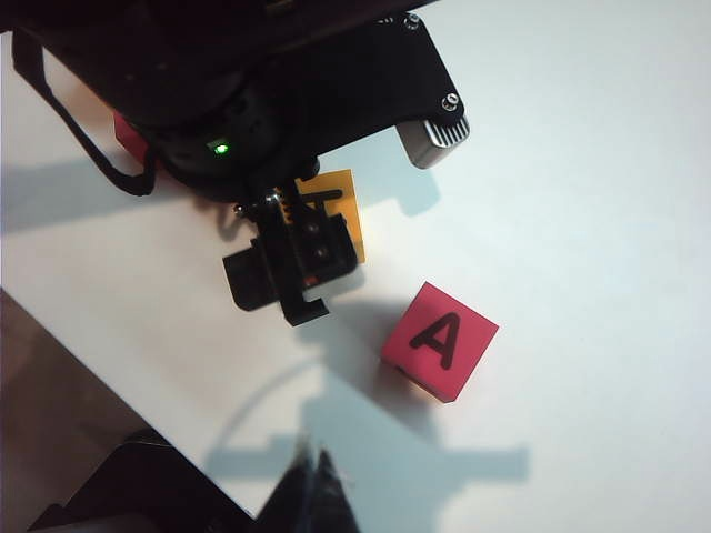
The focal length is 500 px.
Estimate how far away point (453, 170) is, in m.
0.377
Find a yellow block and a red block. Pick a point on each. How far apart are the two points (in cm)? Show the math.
Yellow block: at (329, 185), depth ≈ 32.1 cm
Red block: at (440, 338), depth ≈ 29.3 cm
Offset in the image plane ≈ 11.4 cm
Depth offset = 32.1 - 29.3 = 2.8 cm
Total distance = √(offset in the image plane² + depth offset²) = √(11.4² + 2.8²) = 11.7 cm
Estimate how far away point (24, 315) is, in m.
1.131
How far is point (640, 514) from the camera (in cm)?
30.7
